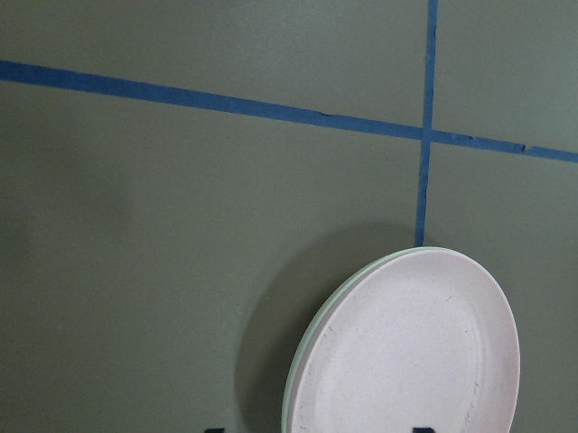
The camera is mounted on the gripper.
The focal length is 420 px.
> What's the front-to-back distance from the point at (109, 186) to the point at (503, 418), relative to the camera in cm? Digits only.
12.7
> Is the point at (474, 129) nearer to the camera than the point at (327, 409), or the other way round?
point at (327, 409)
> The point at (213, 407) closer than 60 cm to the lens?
yes
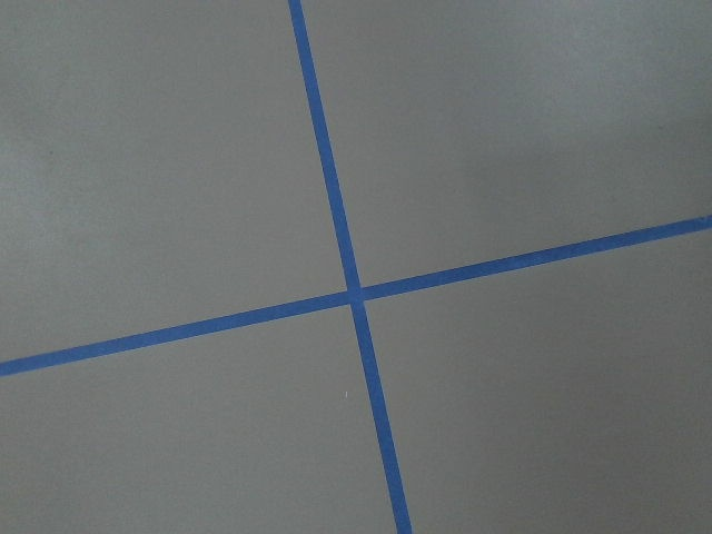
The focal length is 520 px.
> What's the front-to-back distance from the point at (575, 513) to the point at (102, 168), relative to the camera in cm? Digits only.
5.4
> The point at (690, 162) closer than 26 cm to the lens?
no
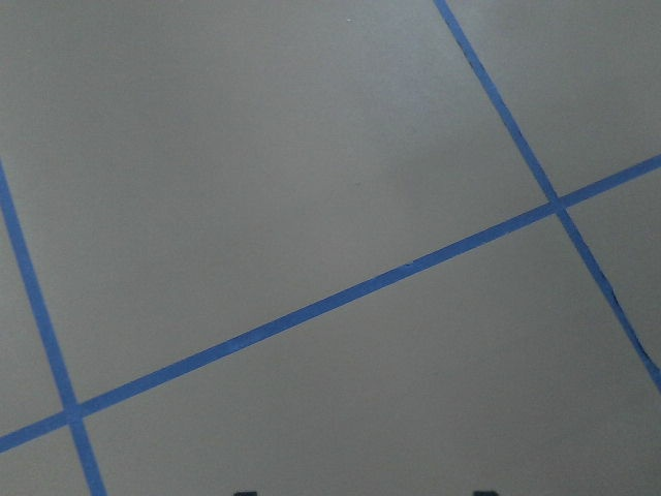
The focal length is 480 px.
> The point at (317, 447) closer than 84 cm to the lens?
yes
